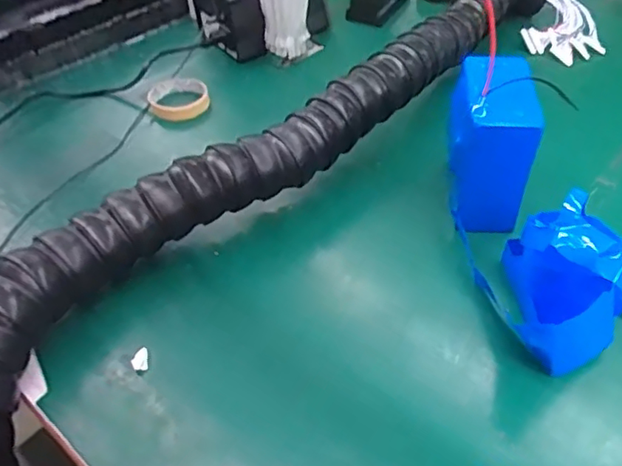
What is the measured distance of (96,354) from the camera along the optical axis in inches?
21.11

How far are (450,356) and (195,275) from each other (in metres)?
0.290

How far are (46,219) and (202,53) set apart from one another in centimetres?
35.4

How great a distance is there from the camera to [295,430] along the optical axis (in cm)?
46.7

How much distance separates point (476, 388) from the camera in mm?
481

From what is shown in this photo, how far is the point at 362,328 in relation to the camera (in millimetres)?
554

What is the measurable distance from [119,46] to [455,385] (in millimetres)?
812

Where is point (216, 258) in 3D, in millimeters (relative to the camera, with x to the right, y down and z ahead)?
(-105, 33, 637)

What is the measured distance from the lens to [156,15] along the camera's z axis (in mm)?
1021

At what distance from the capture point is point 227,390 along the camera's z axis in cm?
50.4

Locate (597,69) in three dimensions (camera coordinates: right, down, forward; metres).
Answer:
(0.475, -0.267, 0.888)

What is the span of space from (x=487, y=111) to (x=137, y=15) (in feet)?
2.197

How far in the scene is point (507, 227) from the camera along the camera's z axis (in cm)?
61.7

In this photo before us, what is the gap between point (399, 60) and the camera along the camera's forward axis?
719 millimetres

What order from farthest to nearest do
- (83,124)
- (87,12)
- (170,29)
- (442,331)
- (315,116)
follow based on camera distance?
1. (170,29)
2. (87,12)
3. (83,124)
4. (315,116)
5. (442,331)

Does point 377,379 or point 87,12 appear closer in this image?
point 377,379

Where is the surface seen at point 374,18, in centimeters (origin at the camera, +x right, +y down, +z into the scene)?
(11.8, -36.9, 100.8)

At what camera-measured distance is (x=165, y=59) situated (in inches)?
34.81

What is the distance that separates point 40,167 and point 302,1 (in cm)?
44.1

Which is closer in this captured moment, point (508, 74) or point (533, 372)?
point (533, 372)

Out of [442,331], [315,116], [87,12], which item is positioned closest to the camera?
[442,331]

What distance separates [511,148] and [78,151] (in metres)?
0.575

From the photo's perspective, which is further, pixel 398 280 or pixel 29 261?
pixel 398 280
